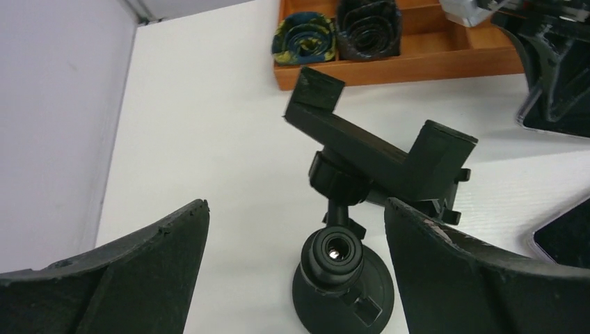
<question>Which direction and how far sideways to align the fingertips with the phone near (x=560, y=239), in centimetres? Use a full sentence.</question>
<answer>Seen from the wrist camera, the phone near (x=560, y=239) is offset from the fingertips by 26.9 cm to the right.</answer>
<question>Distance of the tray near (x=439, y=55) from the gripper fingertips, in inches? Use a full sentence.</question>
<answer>From the end effector fingertips to the tray near (x=439, y=55) it is 13.0 in.</answer>
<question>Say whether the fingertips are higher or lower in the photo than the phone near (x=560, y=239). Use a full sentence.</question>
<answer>In the photo, the fingertips appear higher than the phone near (x=560, y=239).</answer>
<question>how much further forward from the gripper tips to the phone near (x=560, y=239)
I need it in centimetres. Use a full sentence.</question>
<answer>The remaining forward travel before the fingers are even with the phone near (x=560, y=239) is 5.4 cm.</answer>
